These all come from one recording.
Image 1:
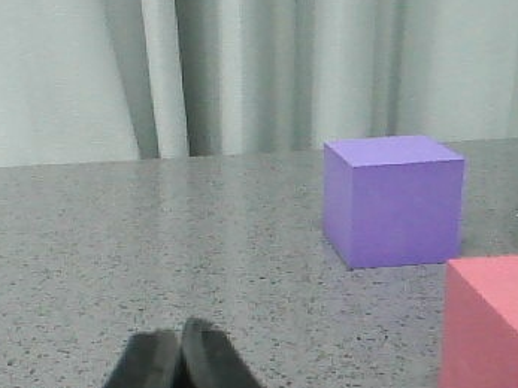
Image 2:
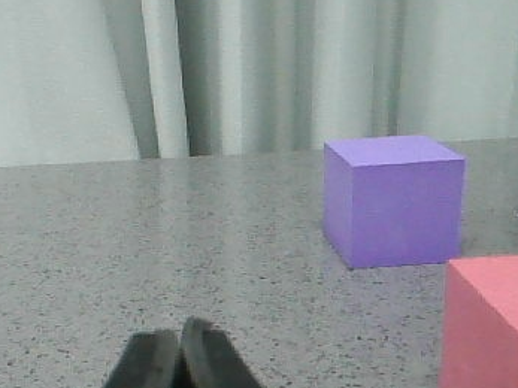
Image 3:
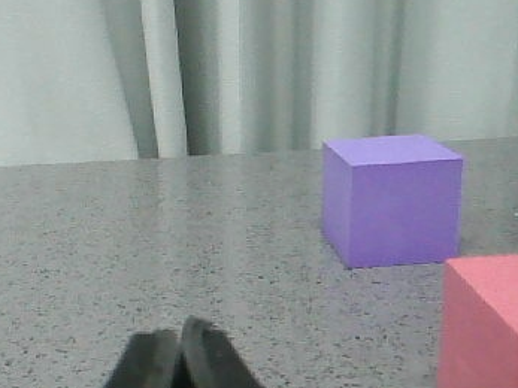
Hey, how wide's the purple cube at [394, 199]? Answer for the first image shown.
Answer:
~80 millimeters
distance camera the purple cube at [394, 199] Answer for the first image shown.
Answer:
~395 millimeters
